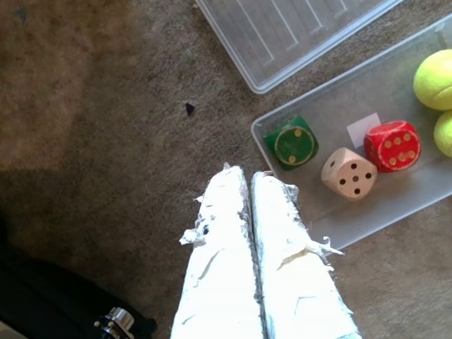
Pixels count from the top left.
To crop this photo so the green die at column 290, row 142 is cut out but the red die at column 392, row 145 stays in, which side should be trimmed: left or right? Left.
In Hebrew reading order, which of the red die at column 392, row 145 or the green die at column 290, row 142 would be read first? The red die.
